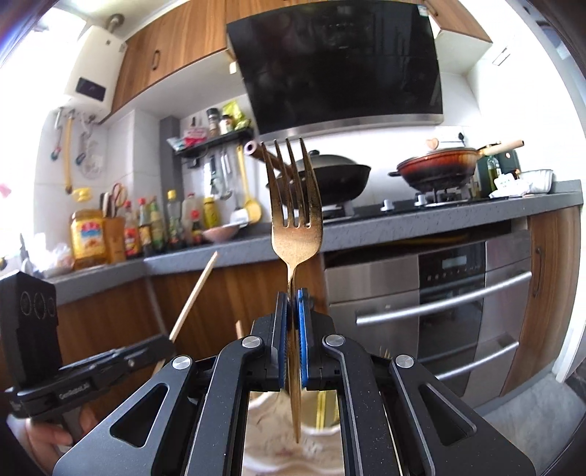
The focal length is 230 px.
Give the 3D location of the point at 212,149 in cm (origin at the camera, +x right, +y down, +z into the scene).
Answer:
(-39.2, -45.1, 98.9)

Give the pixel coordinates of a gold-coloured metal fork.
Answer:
(295, 220)

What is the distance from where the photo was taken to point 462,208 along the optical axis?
361mm

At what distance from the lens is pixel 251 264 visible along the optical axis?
47.4cm

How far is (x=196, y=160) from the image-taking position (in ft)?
3.429

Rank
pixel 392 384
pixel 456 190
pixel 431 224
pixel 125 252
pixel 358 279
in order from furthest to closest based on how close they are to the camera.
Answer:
pixel 125 252, pixel 456 190, pixel 358 279, pixel 431 224, pixel 392 384

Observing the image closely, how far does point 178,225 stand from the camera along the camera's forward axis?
848 mm

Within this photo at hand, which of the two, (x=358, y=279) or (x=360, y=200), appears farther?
(x=360, y=200)

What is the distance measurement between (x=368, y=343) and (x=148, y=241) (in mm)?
826

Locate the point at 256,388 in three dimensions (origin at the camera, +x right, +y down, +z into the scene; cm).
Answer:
(-1.3, 5.3, 6.8)

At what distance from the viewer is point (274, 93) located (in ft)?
2.643

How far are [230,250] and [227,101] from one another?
0.965 meters

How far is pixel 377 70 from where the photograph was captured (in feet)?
2.305

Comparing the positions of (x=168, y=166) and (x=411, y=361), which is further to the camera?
(x=168, y=166)

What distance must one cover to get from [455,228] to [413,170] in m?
0.341

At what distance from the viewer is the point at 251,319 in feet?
1.612

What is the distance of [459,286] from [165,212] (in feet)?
3.951

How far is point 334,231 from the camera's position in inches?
16.20
